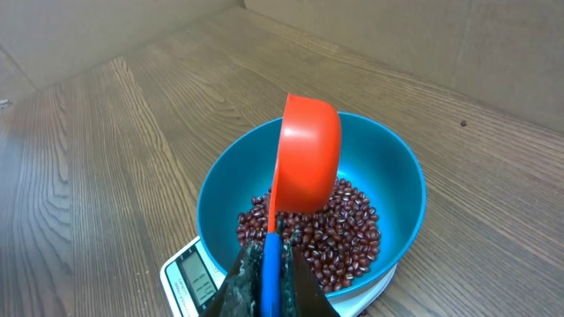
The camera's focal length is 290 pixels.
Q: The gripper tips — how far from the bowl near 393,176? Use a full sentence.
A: The straight-line distance between the gripper tips and the bowl near 393,176 is 6.8 in.
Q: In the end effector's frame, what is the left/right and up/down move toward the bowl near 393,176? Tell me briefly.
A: Shift 3.7 in to the right and 1.7 in down.
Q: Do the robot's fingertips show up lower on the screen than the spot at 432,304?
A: No.
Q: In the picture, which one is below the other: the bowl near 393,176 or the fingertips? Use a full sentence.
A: In the picture, the fingertips are below the bowl near 393,176.
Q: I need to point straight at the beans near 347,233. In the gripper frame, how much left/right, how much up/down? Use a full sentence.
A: Move the gripper 2.2 in to the right and 3.4 in down.
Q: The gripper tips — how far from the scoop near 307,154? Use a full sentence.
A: The straight-line distance between the gripper tips and the scoop near 307,154 is 2.0 in.
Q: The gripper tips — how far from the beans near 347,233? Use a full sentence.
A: The straight-line distance between the gripper tips and the beans near 347,233 is 6.2 in.
